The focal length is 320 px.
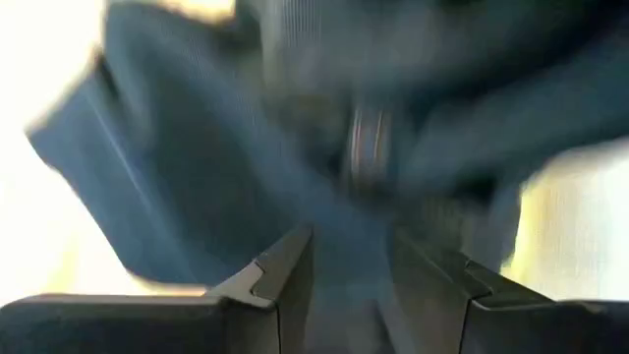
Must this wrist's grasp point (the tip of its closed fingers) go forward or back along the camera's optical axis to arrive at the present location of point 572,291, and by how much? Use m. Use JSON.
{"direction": "forward", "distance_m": 0.160}

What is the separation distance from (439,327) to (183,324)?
0.181ft

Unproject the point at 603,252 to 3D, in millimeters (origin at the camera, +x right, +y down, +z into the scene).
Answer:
(250, 63, 274)

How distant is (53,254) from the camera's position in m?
0.34

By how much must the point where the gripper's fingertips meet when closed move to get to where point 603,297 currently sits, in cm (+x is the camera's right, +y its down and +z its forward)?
(22.2, 7.6, 14.5)

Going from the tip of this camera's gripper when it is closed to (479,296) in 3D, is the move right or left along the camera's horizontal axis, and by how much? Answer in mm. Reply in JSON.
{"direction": "right", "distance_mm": 19}

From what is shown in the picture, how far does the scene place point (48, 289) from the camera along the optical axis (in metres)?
0.34

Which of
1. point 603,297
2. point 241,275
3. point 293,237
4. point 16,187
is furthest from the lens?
point 16,187

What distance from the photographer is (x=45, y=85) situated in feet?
1.29

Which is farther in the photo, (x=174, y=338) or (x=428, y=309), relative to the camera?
(x=428, y=309)

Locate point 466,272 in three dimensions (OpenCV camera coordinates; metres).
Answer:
(0.031, 0.020, 0.067)

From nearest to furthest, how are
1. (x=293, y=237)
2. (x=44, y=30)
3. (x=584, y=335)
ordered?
(x=584, y=335) → (x=293, y=237) → (x=44, y=30)

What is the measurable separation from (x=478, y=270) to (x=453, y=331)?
1.4 centimetres

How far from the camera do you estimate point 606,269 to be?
0.876 feet

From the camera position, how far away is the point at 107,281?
1.146 feet

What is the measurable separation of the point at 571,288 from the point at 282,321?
31.6cm

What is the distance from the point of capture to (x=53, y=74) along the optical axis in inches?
15.72

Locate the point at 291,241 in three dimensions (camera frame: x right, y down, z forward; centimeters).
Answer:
(-0.7, 1.7, 8.7)

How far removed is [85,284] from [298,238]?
369 mm

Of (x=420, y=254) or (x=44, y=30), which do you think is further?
(x=44, y=30)

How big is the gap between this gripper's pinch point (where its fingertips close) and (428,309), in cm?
4.1

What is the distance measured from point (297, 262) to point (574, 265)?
323mm

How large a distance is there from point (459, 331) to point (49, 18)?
1.891 feet

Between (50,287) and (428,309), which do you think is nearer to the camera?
(428,309)

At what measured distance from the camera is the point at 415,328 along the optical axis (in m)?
0.08

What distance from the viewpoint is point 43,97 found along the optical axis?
15.28 inches

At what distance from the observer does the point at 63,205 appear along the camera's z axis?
1.149 feet
